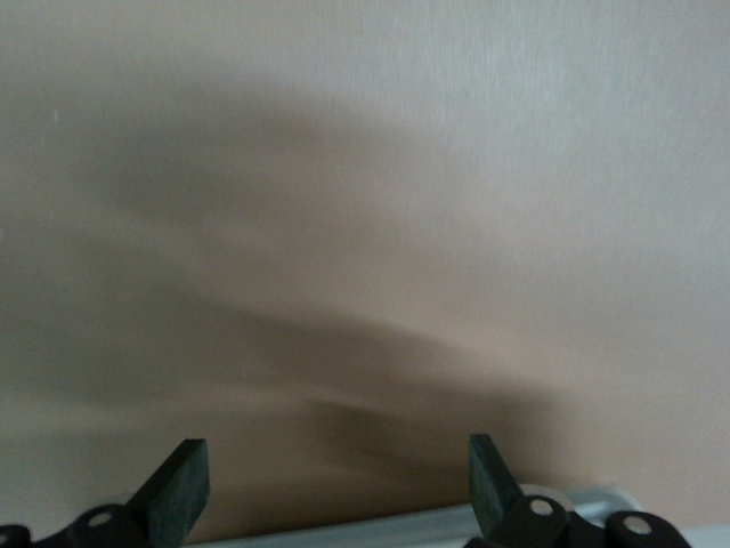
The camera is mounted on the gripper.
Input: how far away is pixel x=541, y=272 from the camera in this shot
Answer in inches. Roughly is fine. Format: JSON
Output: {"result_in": 7}
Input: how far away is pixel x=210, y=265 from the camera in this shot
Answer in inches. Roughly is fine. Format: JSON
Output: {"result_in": 7}
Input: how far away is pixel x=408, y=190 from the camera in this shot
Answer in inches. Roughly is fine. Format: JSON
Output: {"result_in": 6}
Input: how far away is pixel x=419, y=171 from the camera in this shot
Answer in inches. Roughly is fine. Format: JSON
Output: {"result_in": 6}
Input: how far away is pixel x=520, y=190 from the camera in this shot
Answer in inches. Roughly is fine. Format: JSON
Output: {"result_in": 6}
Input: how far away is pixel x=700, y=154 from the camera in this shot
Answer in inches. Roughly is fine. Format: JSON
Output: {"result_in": 6}
